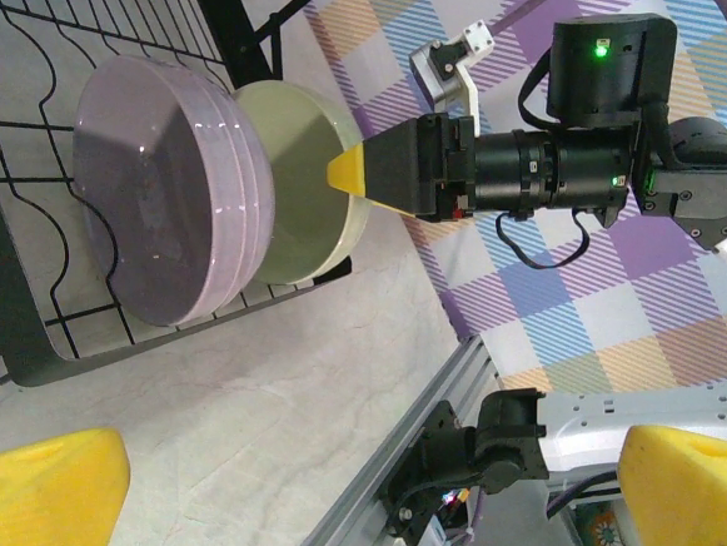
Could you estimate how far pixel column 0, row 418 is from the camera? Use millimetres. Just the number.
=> 266
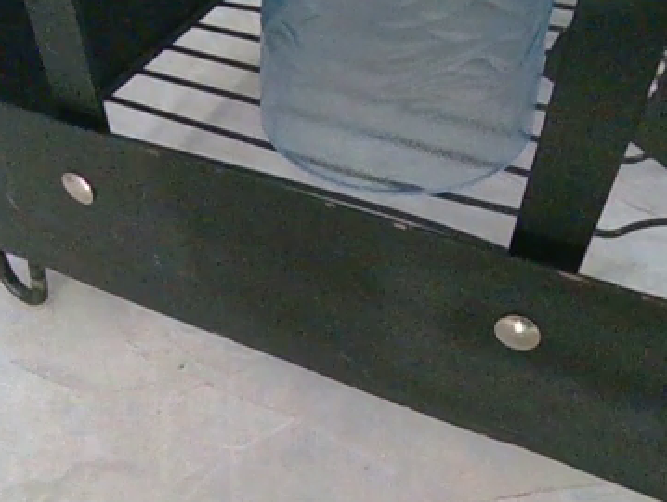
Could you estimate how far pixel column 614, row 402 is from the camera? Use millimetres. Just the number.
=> 128
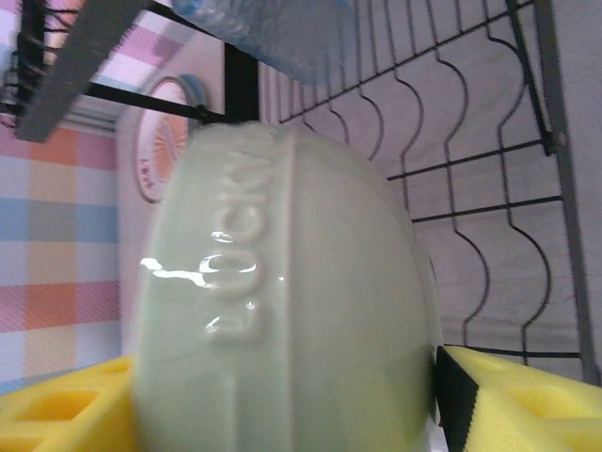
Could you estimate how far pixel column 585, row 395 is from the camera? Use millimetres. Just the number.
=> 67
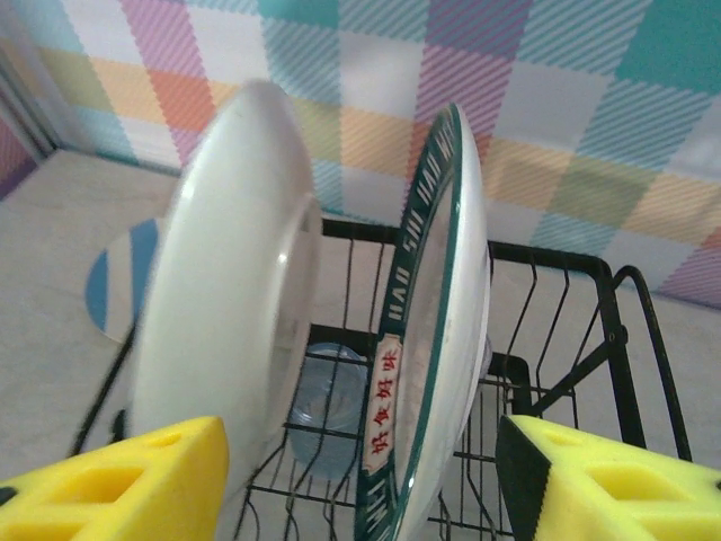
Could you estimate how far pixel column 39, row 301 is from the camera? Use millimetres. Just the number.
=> 549
